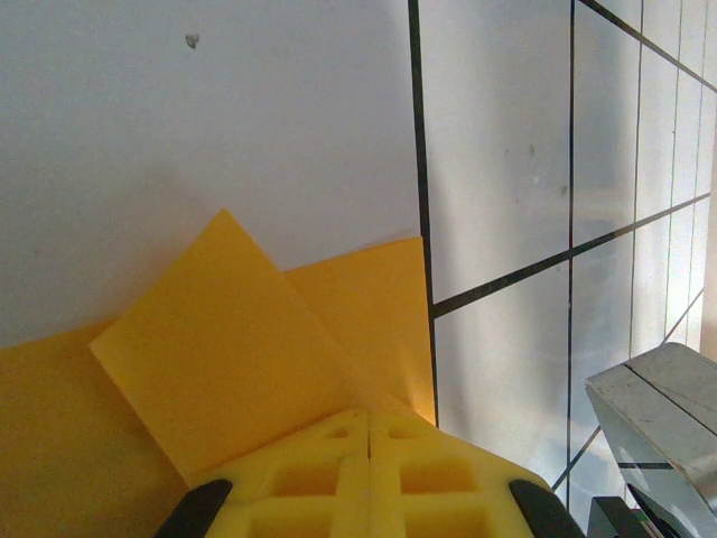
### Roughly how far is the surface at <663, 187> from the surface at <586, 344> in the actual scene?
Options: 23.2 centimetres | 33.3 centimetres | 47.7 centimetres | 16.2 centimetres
16.2 centimetres

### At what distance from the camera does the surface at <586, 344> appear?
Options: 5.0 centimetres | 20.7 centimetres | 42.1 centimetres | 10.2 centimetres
20.7 centimetres

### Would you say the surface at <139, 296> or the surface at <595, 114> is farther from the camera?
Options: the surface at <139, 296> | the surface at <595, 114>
the surface at <595, 114>

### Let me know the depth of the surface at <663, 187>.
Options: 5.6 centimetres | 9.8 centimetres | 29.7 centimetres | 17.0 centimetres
29.7 centimetres

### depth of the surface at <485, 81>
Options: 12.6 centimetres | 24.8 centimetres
12.6 centimetres

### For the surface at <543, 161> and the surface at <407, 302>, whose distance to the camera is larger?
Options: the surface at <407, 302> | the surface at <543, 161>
the surface at <543, 161>

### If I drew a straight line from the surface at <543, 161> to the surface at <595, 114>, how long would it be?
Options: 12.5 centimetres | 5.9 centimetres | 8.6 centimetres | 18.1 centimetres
5.9 centimetres

